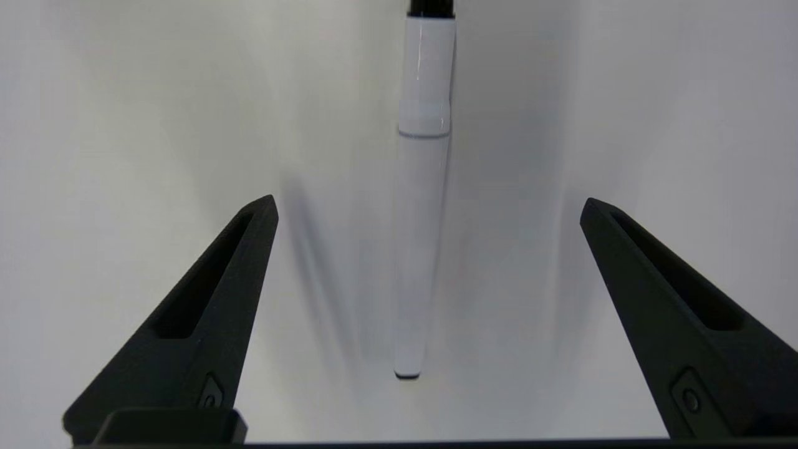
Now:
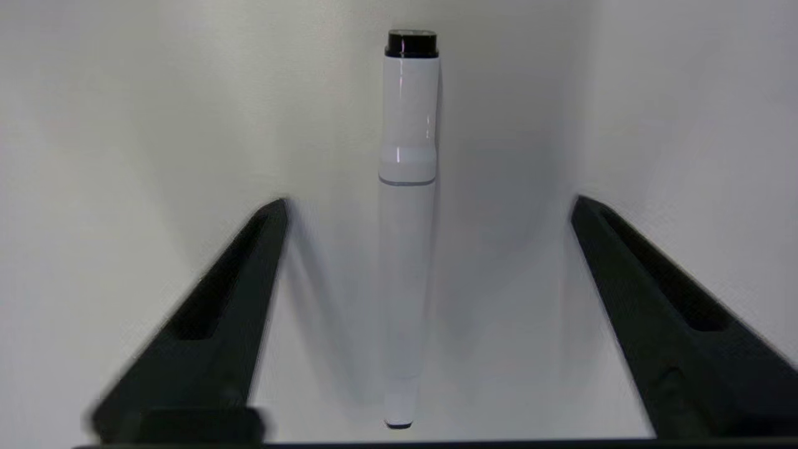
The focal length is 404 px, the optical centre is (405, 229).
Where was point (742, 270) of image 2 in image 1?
[727, 228]
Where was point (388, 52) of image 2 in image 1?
[409, 13]
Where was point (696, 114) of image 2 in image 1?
[685, 77]
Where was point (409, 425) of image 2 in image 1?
[417, 376]
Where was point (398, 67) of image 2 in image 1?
[418, 27]
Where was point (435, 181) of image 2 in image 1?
[449, 138]
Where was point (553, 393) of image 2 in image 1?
[552, 350]
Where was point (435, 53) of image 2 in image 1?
[452, 15]
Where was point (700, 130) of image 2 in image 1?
[689, 92]
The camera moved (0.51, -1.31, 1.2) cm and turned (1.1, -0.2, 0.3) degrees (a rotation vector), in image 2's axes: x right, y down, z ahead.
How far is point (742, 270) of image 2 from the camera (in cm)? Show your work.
Same point in image 1: (727, 228)
Lens distortion: small
With the camera's turn undone = (727, 228) rotated by (-1.1, 0.2, -0.3) degrees = (729, 234)
Parallax in y = 234 - 270 = -36 px
Pixels from centre = 234 - 229 = 5 px
Depth = (focal length * move down - pixels from centre * move ahead) / parallax = (404 * (-1.31) - 5 * 1.2) / (-36) = (-529.24 - 6) / (-36) = -535.24 / (-36) = 14.9 cm
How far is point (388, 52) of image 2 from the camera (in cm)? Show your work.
Same point in image 1: (409, 13)
Lens distortion: small
With the camera's turn undone = (409, 13) rotated by (-1.1, 0.2, -0.3) degrees = (409, 23)
Parallax in y = 23 - 52 = -29 px
Pixels from centre = 23 - 229 = -206 px
Depth = (focal length * move down - pixels from centre * move ahead) / parallax = (404 * (-1.31) - (-206) * 1.2) / (-29) = (-529.24 - (-247.2)) / (-29) = -282.04 / (-29) = 9.7 cm
